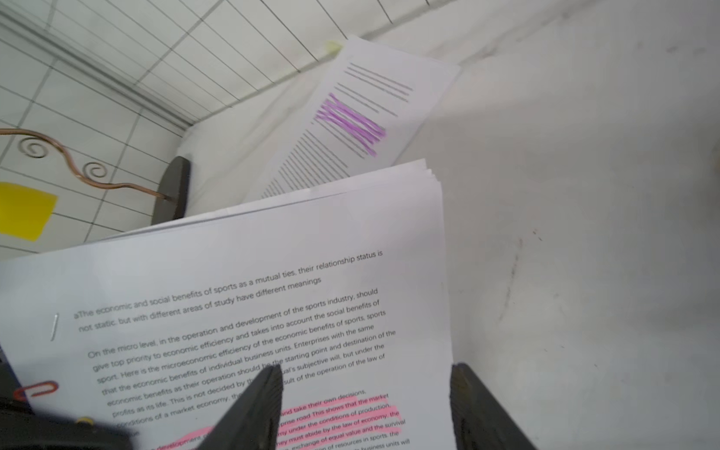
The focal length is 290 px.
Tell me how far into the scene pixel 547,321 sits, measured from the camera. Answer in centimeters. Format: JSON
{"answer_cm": 19.0}
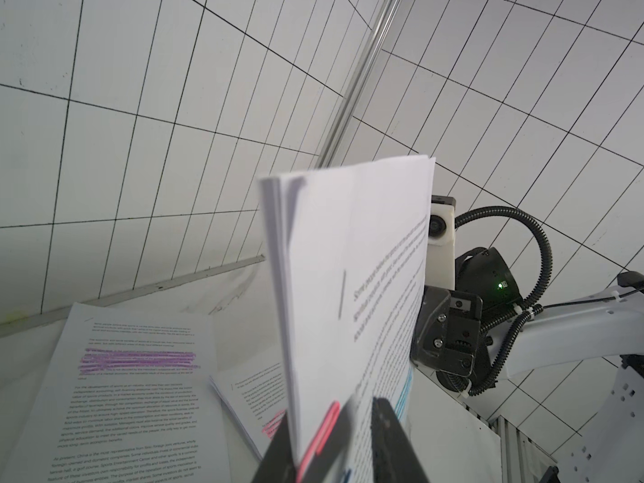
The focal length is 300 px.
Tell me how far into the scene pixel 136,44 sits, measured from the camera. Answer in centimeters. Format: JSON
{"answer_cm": 39.2}
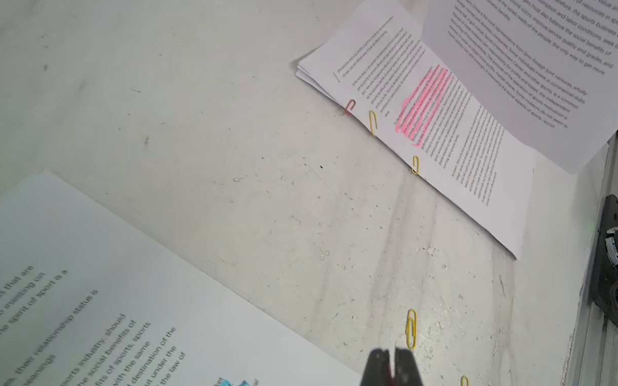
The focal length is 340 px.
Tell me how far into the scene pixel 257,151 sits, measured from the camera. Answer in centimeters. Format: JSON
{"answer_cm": 29.0}
